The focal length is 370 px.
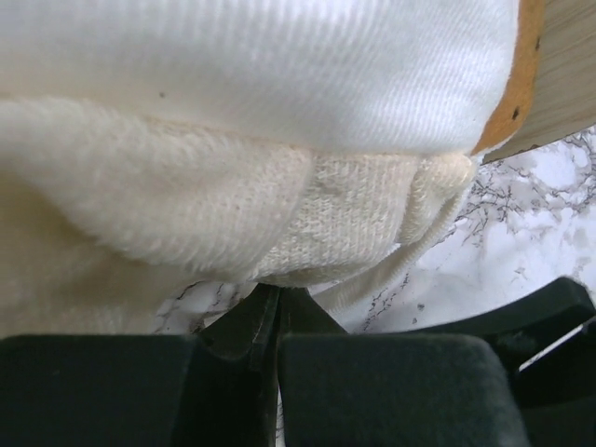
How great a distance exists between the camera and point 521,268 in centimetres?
32.0

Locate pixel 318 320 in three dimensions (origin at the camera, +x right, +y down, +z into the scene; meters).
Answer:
(0.004, 0.022, 0.088)

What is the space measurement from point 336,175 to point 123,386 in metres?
0.045

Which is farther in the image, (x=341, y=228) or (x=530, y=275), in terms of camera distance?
(x=530, y=275)

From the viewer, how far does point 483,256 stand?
0.977 ft

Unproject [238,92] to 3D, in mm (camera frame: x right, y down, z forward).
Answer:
(-7, -15, 41)

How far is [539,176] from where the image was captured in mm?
351

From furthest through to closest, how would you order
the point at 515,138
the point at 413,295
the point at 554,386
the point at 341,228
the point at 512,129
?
the point at 413,295
the point at 554,386
the point at 515,138
the point at 512,129
the point at 341,228

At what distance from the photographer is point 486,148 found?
3.62 inches

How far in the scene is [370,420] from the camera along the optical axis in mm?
29

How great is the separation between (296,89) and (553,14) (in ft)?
0.315

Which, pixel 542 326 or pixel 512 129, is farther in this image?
pixel 542 326

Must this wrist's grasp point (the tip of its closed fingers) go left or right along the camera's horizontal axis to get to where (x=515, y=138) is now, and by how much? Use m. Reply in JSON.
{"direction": "right", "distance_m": 0.075}

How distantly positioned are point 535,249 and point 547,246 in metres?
0.019

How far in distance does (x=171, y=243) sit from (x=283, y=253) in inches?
0.88

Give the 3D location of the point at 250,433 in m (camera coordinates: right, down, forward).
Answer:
(-0.009, 0.037, 0.065)

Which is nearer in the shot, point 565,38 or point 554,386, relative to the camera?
point 565,38

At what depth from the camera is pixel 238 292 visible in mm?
199

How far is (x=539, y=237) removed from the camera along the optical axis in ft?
1.108

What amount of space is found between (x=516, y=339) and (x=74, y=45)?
18.6cm

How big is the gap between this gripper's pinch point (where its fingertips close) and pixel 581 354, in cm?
12.8

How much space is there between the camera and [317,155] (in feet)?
0.195

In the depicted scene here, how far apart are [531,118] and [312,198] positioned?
0.289 feet

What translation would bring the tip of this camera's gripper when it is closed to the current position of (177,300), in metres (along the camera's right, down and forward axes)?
(-0.056, 0.018, 0.034)

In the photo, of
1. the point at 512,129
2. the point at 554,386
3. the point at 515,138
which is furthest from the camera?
the point at 554,386

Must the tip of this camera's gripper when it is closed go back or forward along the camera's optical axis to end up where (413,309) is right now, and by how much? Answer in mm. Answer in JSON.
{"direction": "forward", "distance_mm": 106}

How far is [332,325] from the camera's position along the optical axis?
0.285ft
